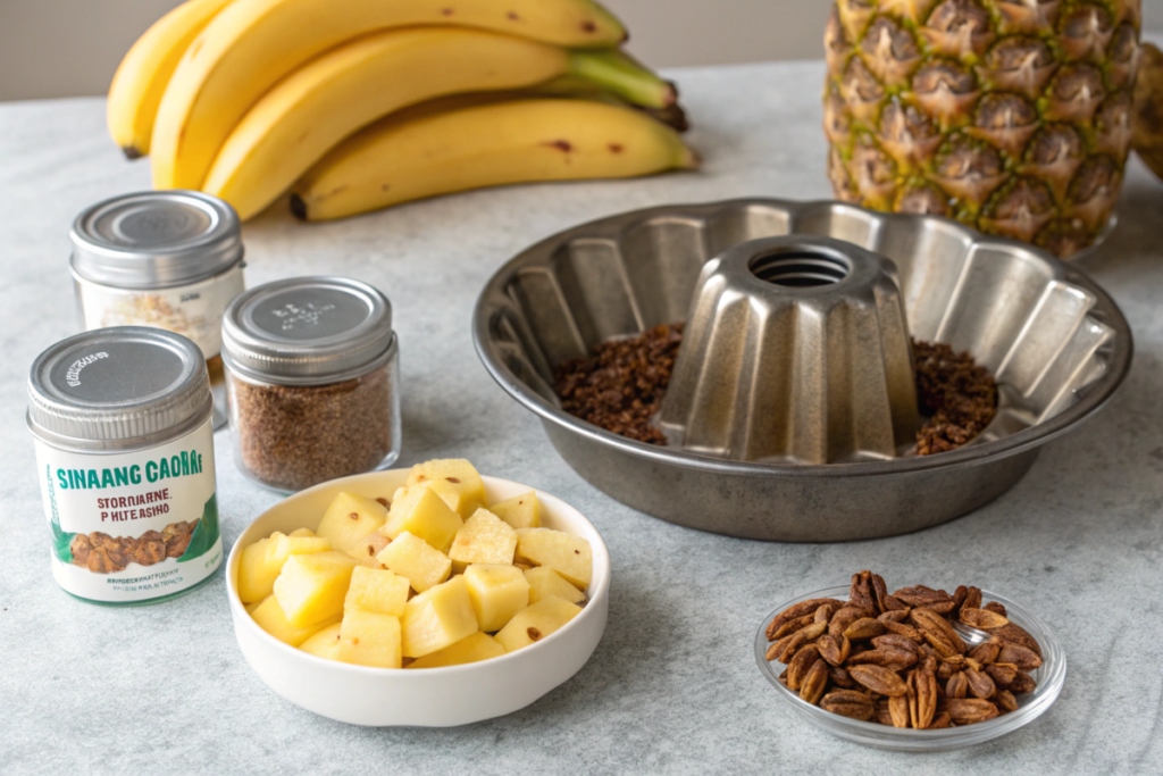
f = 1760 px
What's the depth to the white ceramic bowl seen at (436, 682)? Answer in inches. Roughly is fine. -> 21
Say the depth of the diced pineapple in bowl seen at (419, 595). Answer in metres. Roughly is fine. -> 0.56
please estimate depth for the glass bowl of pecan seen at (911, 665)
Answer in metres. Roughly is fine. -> 0.57
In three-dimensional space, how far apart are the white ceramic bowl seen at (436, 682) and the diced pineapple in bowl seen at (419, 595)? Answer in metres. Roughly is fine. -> 0.03
